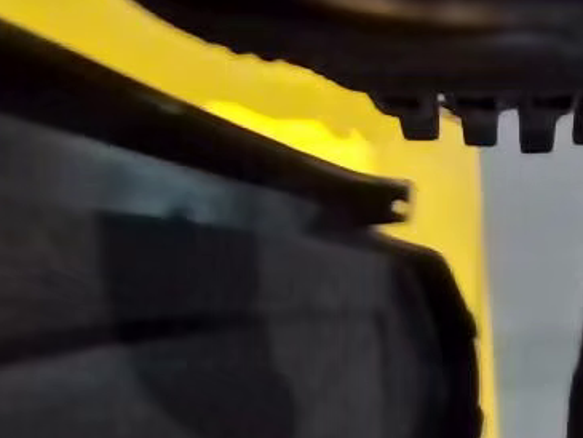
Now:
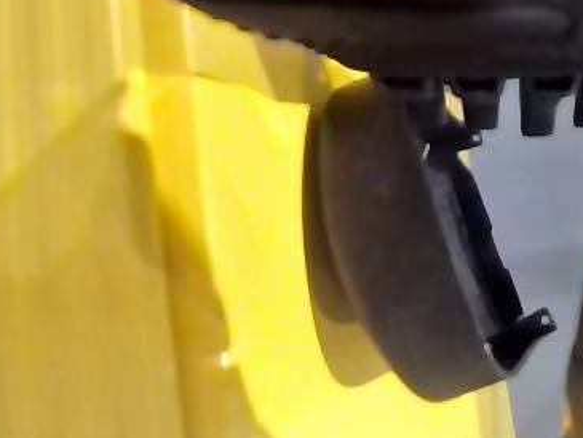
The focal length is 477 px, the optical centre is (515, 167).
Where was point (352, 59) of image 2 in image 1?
on the gripper
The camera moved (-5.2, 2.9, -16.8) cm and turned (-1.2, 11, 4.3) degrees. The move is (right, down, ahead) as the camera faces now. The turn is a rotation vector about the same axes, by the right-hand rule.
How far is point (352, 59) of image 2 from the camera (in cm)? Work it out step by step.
In image 1: it moves with the camera, so can't triangulate
Estimated depth ≈ 6.8 cm
